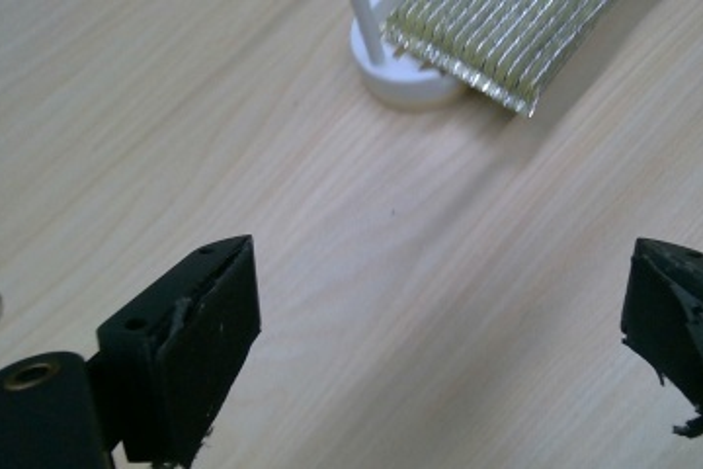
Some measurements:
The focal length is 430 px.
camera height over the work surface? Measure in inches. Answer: It's 7.9 inches up.
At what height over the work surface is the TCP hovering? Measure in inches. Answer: The drop is 3.5 inches.
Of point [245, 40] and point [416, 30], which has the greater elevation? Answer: Point [416, 30] is higher.
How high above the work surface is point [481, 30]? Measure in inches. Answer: It's 1.2 inches up.
